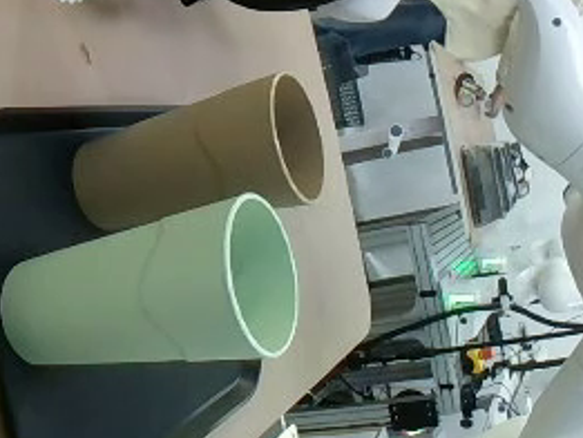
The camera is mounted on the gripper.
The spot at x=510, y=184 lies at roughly 2.23 meters from the camera.
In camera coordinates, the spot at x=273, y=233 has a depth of 0.45 meters.
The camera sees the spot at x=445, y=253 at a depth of 2.23 meters.
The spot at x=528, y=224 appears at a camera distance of 2.39 meters.
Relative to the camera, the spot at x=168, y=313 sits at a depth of 0.40 meters.
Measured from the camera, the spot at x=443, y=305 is 2.10 meters away.
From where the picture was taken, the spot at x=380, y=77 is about 2.41 meters away.
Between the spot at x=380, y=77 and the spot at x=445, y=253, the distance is 0.57 meters.
